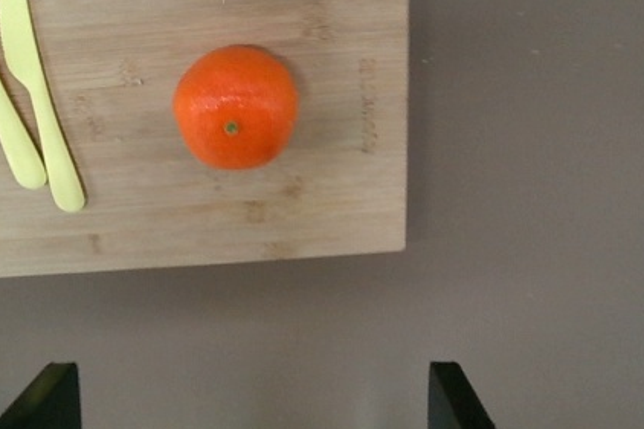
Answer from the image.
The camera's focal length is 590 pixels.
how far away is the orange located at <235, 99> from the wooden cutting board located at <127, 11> Estimated: 9.6 centimetres.
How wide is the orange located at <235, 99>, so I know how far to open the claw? I'd estimate 7.2 centimetres.
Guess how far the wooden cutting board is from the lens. The depth is 36.3 centimetres.
